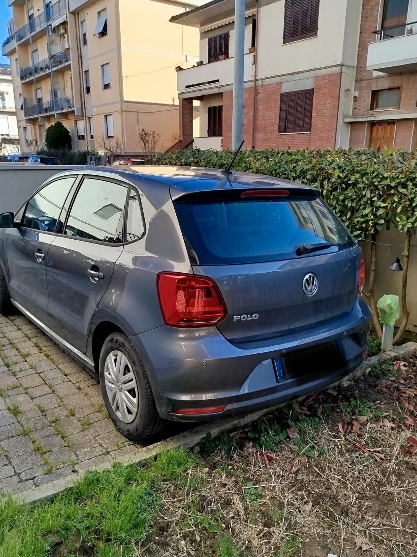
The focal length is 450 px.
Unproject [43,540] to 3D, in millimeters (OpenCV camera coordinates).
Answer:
(-778, 1233, 2063)

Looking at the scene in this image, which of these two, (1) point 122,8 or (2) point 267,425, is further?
(1) point 122,8

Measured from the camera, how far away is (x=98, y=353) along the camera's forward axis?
3.29 m

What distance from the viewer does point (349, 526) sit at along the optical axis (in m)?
2.28

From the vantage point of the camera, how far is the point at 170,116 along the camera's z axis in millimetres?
33453

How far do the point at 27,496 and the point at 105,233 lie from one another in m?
1.72

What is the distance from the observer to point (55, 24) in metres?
37.1

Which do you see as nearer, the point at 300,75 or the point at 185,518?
the point at 185,518

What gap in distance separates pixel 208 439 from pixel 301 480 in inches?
25.0

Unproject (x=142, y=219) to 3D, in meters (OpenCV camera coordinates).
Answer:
(-0.42, -0.37, 2.86)

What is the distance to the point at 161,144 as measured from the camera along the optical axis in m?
33.0

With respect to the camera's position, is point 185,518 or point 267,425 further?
point 267,425

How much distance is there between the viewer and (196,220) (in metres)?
2.64

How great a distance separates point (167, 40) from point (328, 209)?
3371 cm

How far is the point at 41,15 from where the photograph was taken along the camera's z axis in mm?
39894

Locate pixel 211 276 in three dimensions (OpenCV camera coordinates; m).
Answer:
(0.02, -0.01, 2.43)

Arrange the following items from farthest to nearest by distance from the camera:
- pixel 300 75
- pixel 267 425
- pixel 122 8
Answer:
pixel 122 8 → pixel 300 75 → pixel 267 425

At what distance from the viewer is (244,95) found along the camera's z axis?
2365 cm

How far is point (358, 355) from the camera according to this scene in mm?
3124

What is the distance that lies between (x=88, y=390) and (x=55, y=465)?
0.96 meters

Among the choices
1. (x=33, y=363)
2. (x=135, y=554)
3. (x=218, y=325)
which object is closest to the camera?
(x=135, y=554)

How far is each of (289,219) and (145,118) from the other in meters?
31.3

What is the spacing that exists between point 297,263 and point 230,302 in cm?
54
